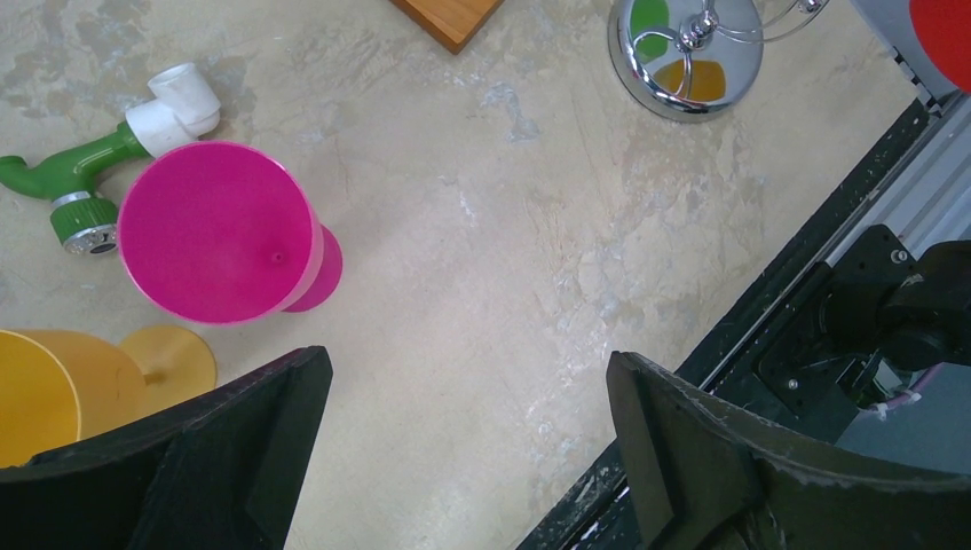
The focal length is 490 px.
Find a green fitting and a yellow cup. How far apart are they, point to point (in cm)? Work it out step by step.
Green fitting: at (58, 182), depth ~ 32.9 cm
Yellow cup: at (83, 384), depth ~ 21.2 cm
Difference across the image ~ 16.0 cm
Depth difference = 32.9 - 21.2 = 11.7 cm
Straight-line distance = sqrt(difference across the image**2 + depth difference**2) = sqrt(16.0**2 + 11.7**2) = 19.8 cm
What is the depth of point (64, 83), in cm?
35.8
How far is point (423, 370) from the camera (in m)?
0.40
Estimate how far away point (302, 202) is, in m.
0.24
